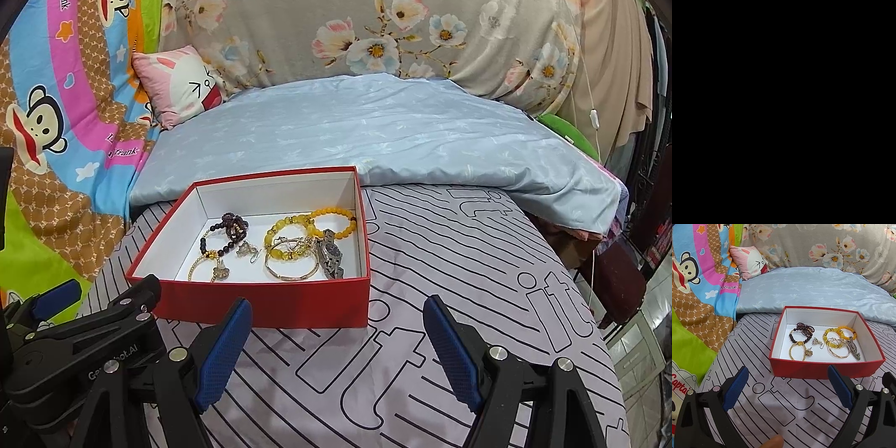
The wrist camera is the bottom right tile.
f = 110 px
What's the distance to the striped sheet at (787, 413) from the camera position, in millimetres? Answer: roughly 152 millimetres
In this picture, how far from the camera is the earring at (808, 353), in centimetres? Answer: roughly 23.8 centimetres
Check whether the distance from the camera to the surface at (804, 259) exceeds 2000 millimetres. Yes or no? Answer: no
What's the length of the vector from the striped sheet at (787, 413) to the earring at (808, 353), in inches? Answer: roughly 5.5 inches
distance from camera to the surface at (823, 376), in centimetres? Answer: roughly 18.5 centimetres
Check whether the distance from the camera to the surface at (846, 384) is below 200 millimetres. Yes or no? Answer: yes
